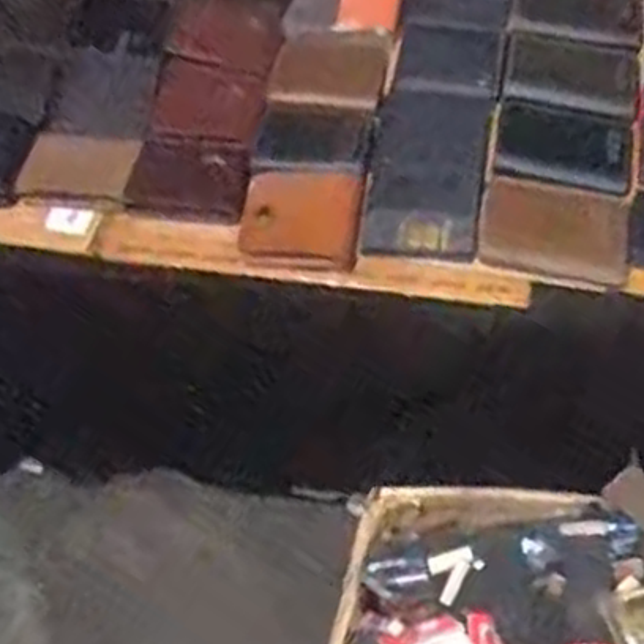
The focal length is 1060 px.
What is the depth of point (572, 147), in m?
1.056
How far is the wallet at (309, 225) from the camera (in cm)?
105.9
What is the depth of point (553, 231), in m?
1.021
